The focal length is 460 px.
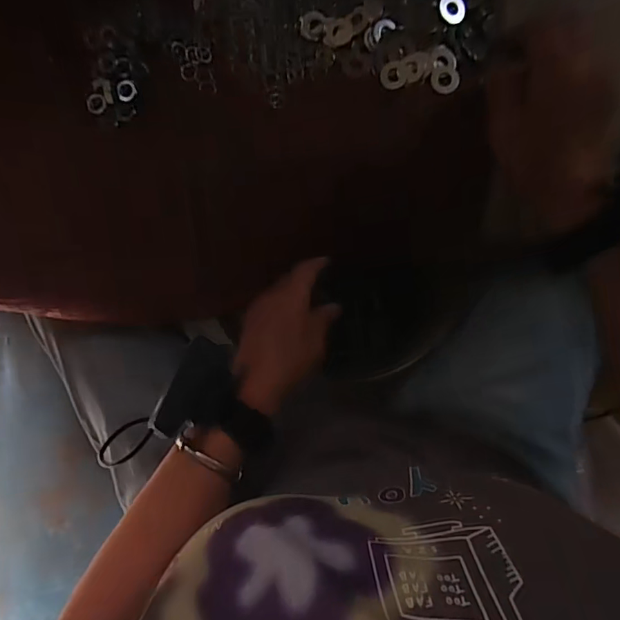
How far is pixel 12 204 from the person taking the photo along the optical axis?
0.371 metres

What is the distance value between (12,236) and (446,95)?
0.361m

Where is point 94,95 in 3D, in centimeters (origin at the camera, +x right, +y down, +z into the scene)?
(-16.8, -16.6, 37.3)

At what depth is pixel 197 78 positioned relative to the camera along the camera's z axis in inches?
14.96

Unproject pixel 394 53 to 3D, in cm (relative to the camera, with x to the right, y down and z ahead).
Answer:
(6.6, -19.8, 37.9)

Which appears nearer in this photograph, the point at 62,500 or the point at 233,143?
the point at 233,143

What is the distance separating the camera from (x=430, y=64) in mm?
375

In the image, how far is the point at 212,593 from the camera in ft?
0.701

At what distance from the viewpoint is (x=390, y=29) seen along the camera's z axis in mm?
380

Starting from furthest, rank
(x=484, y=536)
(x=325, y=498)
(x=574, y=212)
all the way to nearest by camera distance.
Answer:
(x=574, y=212) → (x=325, y=498) → (x=484, y=536)

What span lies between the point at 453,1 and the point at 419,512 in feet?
1.228

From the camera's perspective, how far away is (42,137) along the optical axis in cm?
37.2

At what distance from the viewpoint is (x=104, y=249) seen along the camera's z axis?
39.4cm

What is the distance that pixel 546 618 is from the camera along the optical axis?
180 mm

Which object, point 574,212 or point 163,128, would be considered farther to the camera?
point 163,128

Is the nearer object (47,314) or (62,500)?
(47,314)

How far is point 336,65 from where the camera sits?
38.2cm

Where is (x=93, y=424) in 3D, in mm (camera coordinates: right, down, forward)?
(-206, 110, 430)

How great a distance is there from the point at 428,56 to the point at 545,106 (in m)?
0.120

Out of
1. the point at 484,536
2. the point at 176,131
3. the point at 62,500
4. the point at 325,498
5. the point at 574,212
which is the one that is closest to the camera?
the point at 484,536

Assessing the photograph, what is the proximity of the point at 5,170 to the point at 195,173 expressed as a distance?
0.145 meters

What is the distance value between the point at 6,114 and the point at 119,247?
126mm

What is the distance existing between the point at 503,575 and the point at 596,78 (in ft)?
0.984
